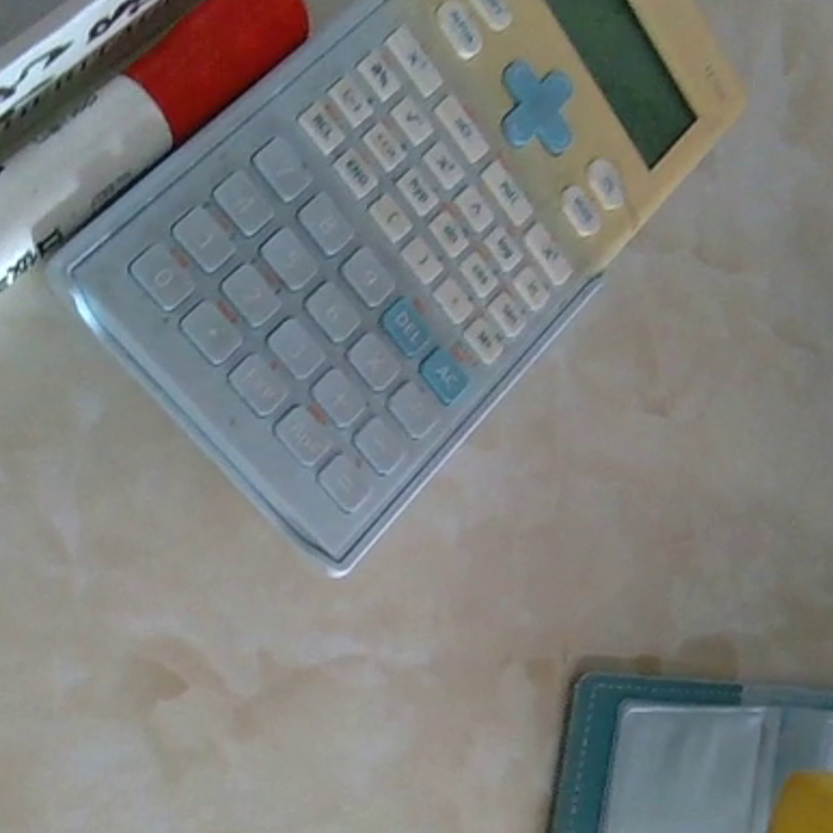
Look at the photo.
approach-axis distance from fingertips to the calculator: 99 millimeters
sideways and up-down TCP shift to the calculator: left: 0 millimeters and up: 40 millimeters
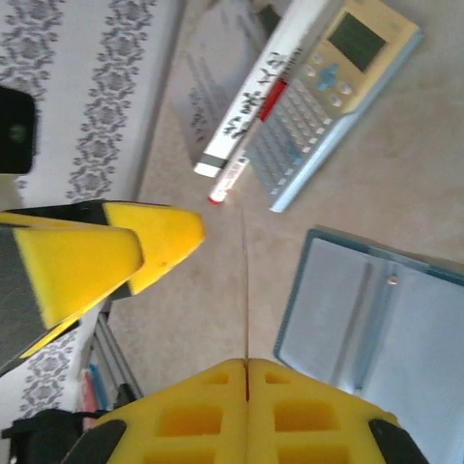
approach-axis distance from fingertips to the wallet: 77 millimeters
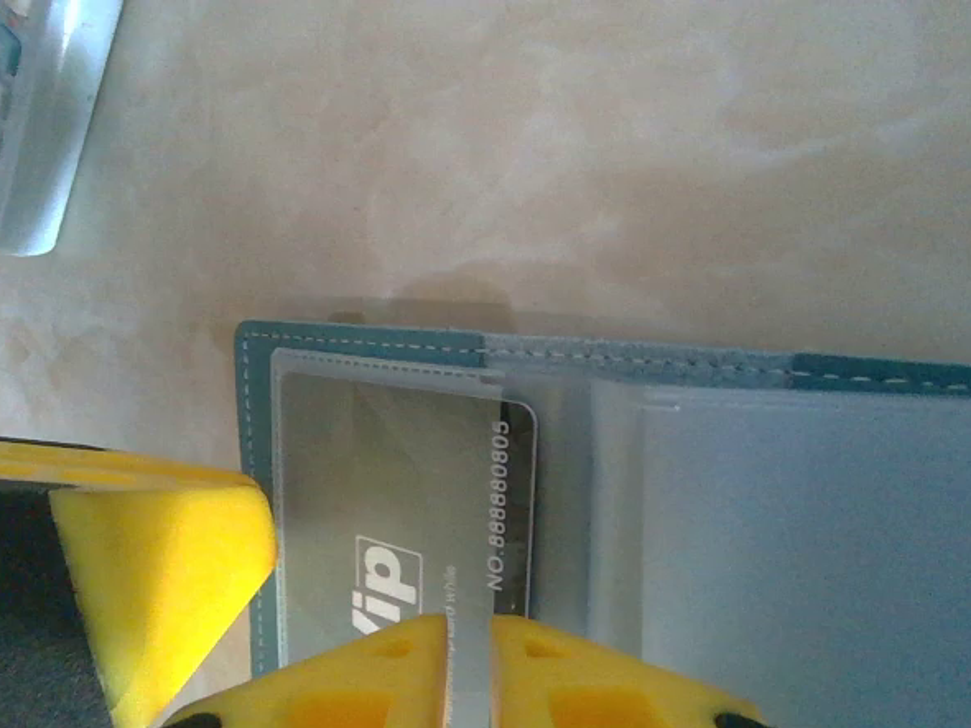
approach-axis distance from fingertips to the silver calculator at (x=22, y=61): 92 millimeters
